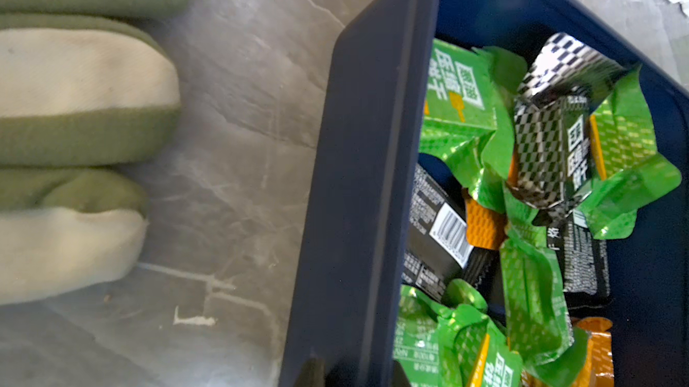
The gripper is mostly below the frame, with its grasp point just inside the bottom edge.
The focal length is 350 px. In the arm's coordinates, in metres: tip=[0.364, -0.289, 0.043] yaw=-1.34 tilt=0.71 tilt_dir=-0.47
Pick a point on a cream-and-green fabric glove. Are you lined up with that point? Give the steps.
Cream-and-green fabric glove: at (10, 71)
Where the gripper would land, going straight down: (345, 378)
Gap right in the image ≈ -0.080 m
Gap up in the image ≈ 0.077 m
Image right, in the arm's axes = (cos(yaw), sin(yaw)) = (cos(-1.34), sin(-1.34)) = (0.229, -0.973)
Image up, in the arm's axes = (-sin(yaw), cos(yaw)) = (0.973, 0.229)
Move = gap right · image right + gap up · image up = -0.080 · (0.229, -0.973) + 0.077 · (0.973, 0.229) = (0.057, 0.095) m
Goal = tip + move = (0.364, -0.289) + (0.057, 0.095) = (0.421, -0.194) m
Length of the move = √(0.057² + 0.095²) = 0.111 m
Lined up (within 0.02 m)? 0.111 ≥ 0.02, so no
